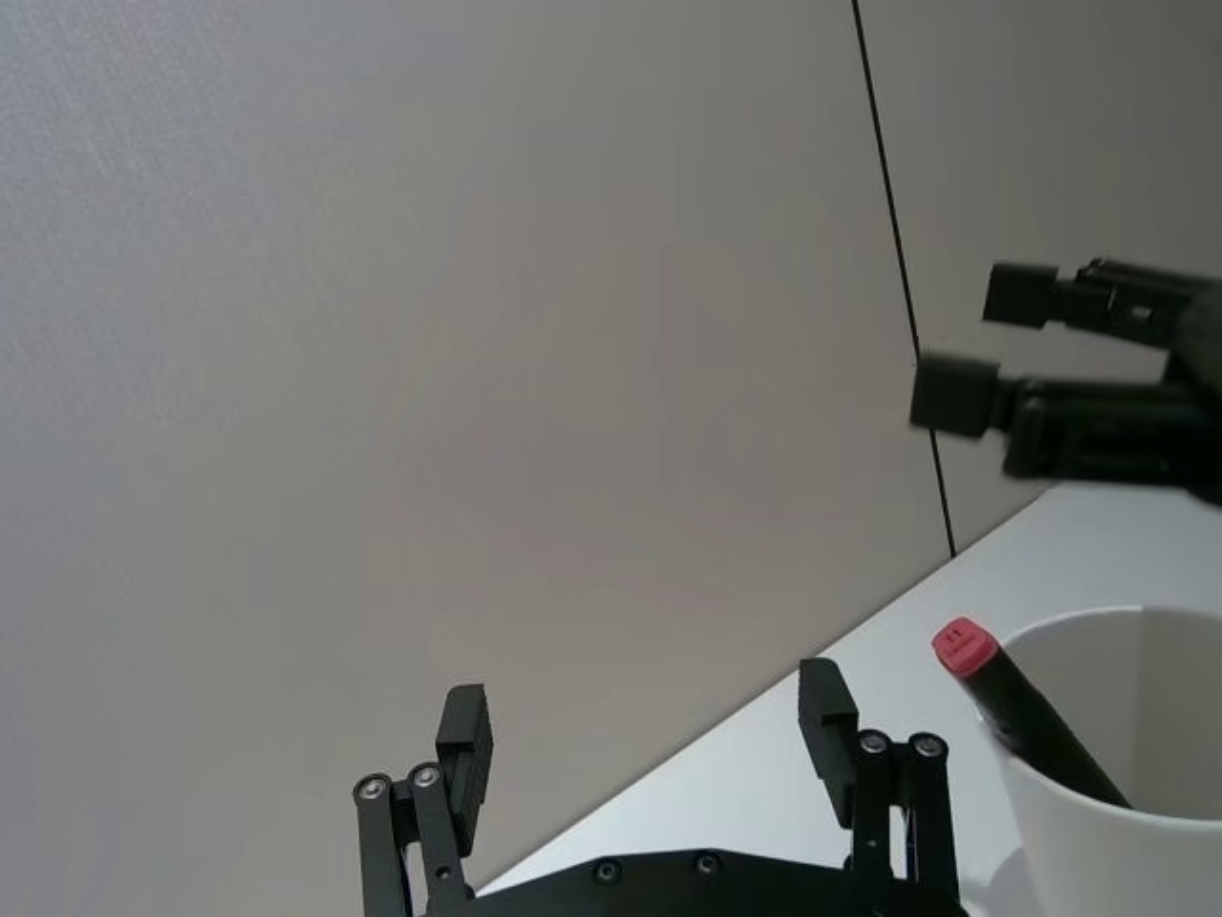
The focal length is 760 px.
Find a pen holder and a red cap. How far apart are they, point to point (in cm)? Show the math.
Pen holder: pixel (1127, 866), depth ≈ 18.2 cm
Red cap: pixel (965, 648), depth ≈ 18.9 cm
Difference in the image plane ≈ 6.3 cm
Depth difference = 18.9 - 18.2 = 0.7 cm
Total distance = √(difference in the image plane² + depth difference²) = √(6.3² + 0.7²) = 6.3 cm
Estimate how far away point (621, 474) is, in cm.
37.7
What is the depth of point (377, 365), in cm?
31.3
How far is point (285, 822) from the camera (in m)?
0.318
